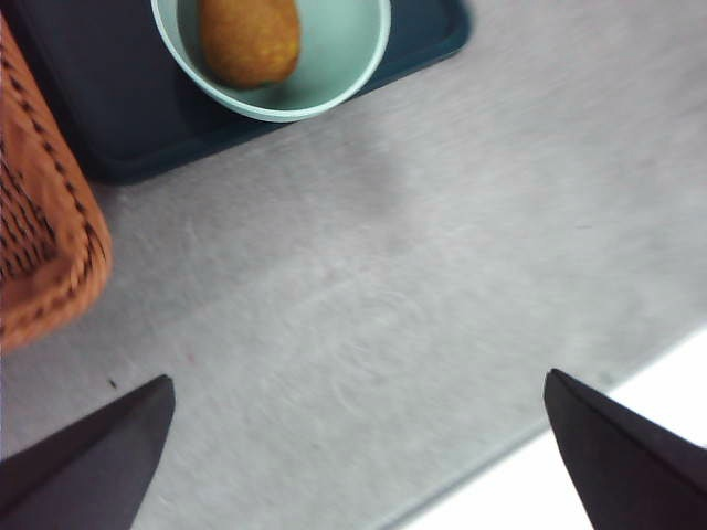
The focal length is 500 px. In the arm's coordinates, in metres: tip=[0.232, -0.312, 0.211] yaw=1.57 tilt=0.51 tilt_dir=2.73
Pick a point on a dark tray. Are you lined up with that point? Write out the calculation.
Dark tray: pixel (134, 118)
Spot straight below the gripper: (297, 346)
Error right in the image: about -0.095 m
Error up in the image: about 0.133 m
Image right, in the arm's axes = (cos(yaw), sin(yaw)) = (cos(1.57), sin(1.57)) = (0.001, 1.000)
Image up, in the arm's axes = (-sin(yaw), cos(yaw)) = (-1.000, 0.001)
Move = error right * image right + error up * image up = -0.095 * (0.001, 1.000) + 0.133 * (-1.000, 0.001) = (-0.133, -0.095) m
New position = tip + move = (0.232, -0.312) + (-0.133, -0.095) = (0.099, -0.407) m
Length of the move = sqrt((-0.133)^2 + (-0.095)^2) = 0.163 m
Lined up (within 0.02 m)? 0.163 >= 0.02, so no
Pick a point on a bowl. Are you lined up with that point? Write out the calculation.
Bowl: pixel (345, 32)
Spot straight below the gripper: (297, 346)
Error right in the image: about 0.025 m
Error up in the image: about 0.185 m
Image right, in the arm's axes = (cos(yaw), sin(yaw)) = (cos(1.57), sin(1.57)) = (0.001, 1.000)
Image up, in the arm's axes = (-sin(yaw), cos(yaw)) = (-1.000, 0.001)
Move = error right * image right + error up * image up = 0.025 * (0.001, 1.000) + 0.185 * (-1.000, 0.001) = (-0.185, 0.025) m
New position = tip + move = (0.232, -0.312) + (-0.185, 0.025) = (0.047, -0.287) m
Length of the move = sqrt((-0.185)^2 + 0.025^2) = 0.187 m
Lined up (within 0.02 m)? 0.187 >= 0.02, so no
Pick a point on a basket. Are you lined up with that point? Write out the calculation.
Basket: pixel (42, 210)
Spot straight below the gripper: (297, 346)
Error right in the image: about -0.136 m
Error up in the image: about 0.075 m
Image right, in the arm's axes = (cos(yaw), sin(yaw)) = (cos(1.57), sin(1.57)) = (0.001, 1.000)
Image up, in the arm's axes = (-sin(yaw), cos(yaw)) = (-1.000, 0.001)
Move = error right * image right + error up * image up = -0.136 * (0.001, 1.000) + 0.075 * (-1.000, 0.001) = (-0.075, -0.136) m
New position = tip + move = (0.232, -0.312) + (-0.075, -0.136) = (0.157, -0.448) m
Length of the move = sqrt((-0.075)^2 + (-0.136)^2) = 0.155 m
Lined up (within 0.02 m)? 0.155 >= 0.02, so no
